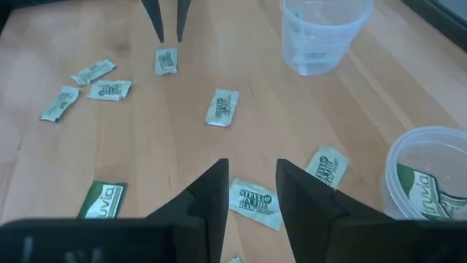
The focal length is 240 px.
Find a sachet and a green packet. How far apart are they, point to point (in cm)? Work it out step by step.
Sachet: at (255, 202), depth ~ 23.8 cm
Green packet: at (101, 202), depth ~ 24.5 cm
Offset across the image ~ 15.9 cm
Depth offset = 24.5 - 23.8 = 0.7 cm
Total distance = sqrt(offset across the image**2 + depth offset**2) = sqrt(15.9**2 + 0.7**2) = 15.9 cm
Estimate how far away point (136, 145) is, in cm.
28.4
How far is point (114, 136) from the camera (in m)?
0.29
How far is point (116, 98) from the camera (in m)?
0.33
